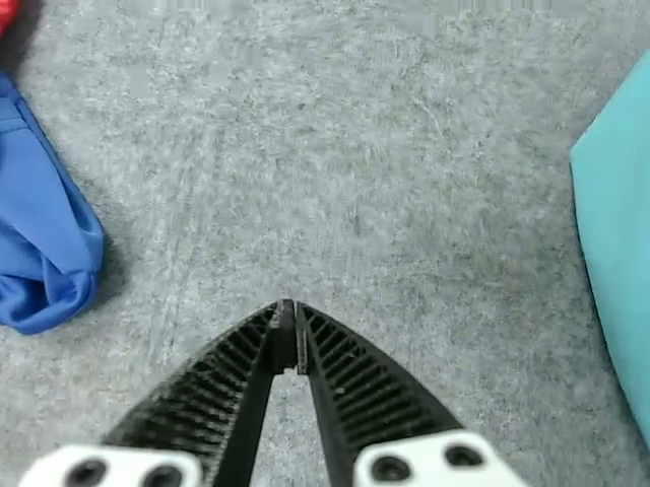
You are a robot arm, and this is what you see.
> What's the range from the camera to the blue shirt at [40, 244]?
8.5 in.
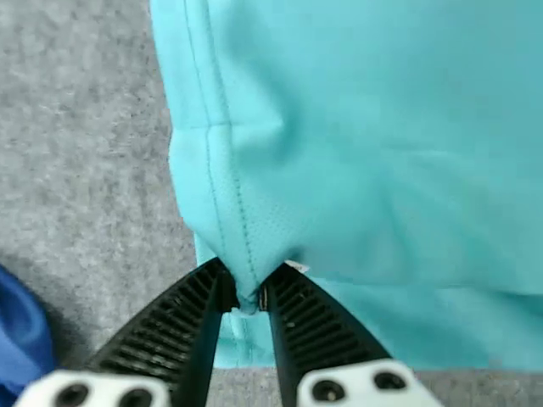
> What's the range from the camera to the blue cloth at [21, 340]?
6.3 in.
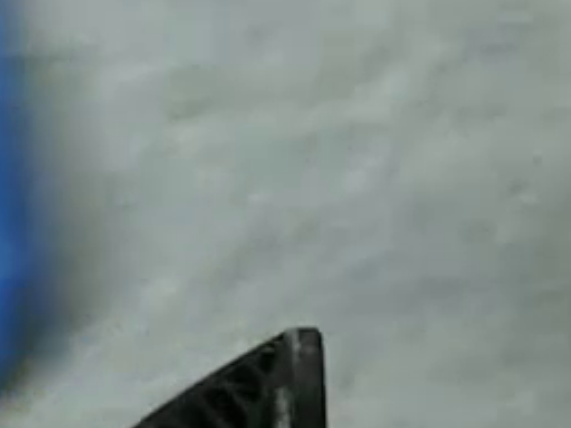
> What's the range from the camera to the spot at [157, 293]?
7.5 in.
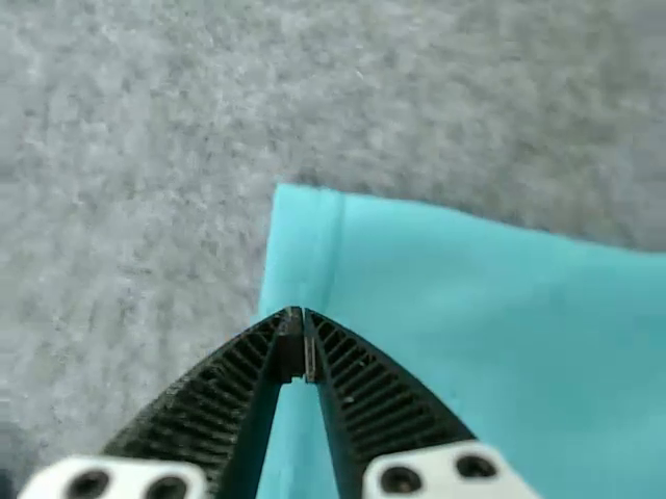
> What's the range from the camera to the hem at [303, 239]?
5.3 in.
